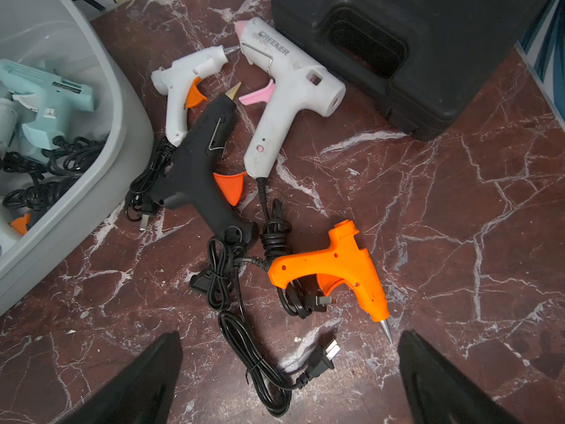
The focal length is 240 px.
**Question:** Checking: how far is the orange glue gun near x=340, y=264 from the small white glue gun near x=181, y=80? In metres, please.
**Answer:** 0.290m

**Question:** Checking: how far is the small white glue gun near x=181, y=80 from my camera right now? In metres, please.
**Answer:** 0.309m

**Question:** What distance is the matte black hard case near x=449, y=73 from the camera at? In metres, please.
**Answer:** 0.216m

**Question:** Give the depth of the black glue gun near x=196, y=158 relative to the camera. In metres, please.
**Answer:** 0.284m

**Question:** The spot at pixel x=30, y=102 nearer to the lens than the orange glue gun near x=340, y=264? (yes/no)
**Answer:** no

